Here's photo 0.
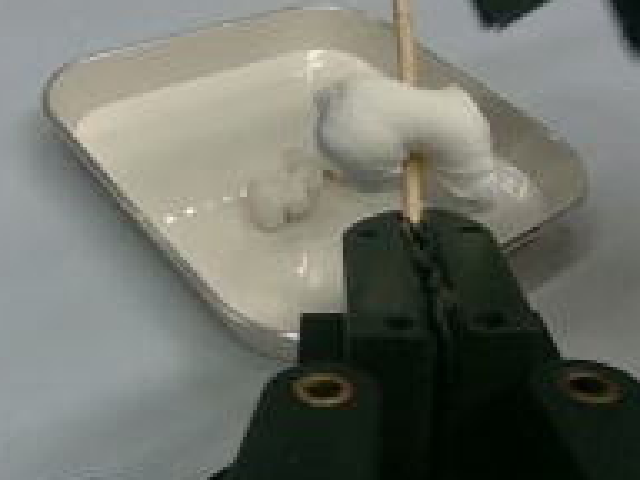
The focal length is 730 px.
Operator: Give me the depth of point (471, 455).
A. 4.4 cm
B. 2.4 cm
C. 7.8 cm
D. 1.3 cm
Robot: C
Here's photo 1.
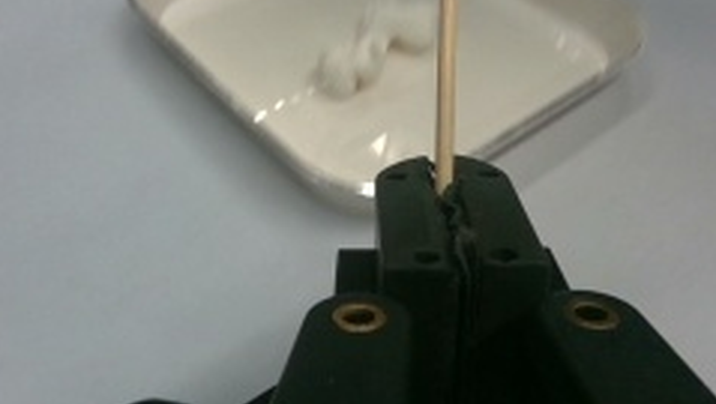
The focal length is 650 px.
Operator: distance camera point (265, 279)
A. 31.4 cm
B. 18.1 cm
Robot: B
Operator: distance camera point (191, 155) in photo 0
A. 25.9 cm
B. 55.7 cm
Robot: A
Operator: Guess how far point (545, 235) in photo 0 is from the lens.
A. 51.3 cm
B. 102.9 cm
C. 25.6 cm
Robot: C
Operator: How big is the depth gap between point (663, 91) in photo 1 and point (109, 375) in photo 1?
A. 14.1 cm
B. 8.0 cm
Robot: B
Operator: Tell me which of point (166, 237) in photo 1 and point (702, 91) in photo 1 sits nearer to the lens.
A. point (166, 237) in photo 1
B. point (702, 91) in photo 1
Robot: A
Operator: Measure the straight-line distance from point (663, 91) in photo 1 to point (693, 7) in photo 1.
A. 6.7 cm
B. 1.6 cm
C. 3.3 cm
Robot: A
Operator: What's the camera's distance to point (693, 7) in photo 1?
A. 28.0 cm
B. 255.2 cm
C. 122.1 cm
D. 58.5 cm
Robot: A
